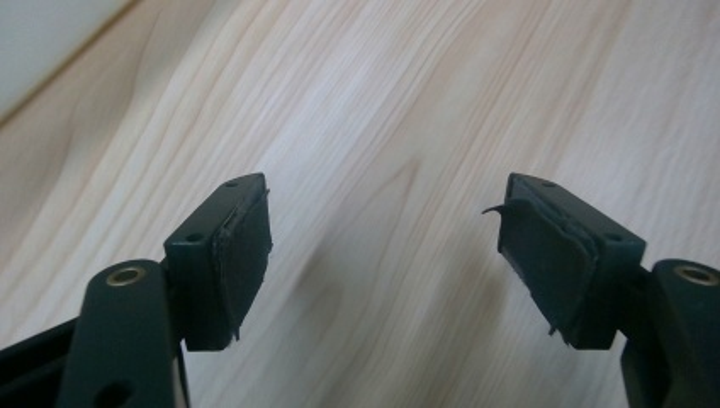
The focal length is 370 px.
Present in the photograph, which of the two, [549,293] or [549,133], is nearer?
[549,293]

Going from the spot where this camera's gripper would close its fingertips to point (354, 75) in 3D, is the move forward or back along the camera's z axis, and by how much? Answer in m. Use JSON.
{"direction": "forward", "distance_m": 0.030}

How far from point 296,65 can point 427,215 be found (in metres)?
0.079

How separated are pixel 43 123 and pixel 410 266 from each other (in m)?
0.157

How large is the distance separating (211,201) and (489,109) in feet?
0.322

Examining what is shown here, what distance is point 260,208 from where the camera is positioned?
9.5 cm

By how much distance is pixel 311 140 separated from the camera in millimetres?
134

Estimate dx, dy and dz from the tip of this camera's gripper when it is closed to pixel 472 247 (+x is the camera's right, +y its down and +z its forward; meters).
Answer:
(0.025, 0.011, 0.003)

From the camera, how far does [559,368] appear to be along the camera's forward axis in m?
0.101

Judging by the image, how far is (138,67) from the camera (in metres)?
0.153

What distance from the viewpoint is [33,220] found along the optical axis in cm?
13.4

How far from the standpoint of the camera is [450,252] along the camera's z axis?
11.5 cm

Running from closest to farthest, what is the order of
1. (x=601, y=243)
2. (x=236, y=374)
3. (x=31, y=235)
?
(x=601, y=243) < (x=236, y=374) < (x=31, y=235)

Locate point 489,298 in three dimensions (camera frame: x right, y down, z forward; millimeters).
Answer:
(39, 28, 109)

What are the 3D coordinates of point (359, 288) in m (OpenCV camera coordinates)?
(0.000, 0.026, 0.114)

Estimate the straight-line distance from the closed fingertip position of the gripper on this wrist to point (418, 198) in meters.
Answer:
0.015

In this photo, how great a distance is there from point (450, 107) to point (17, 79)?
0.555 feet

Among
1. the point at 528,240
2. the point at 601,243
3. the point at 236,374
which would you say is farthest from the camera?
the point at 236,374

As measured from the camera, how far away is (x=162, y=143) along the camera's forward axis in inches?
5.49

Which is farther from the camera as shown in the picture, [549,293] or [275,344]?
[275,344]

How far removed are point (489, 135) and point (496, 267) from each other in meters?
0.046

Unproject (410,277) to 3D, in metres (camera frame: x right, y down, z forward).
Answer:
(0.015, 0.023, 0.114)

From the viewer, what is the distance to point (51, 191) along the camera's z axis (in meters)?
0.137

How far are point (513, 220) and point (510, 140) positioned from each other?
0.043m

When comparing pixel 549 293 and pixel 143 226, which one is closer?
pixel 549 293

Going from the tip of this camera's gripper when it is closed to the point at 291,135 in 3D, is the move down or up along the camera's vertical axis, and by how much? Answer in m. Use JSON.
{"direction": "up", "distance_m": 0.027}

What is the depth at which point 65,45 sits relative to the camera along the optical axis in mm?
152
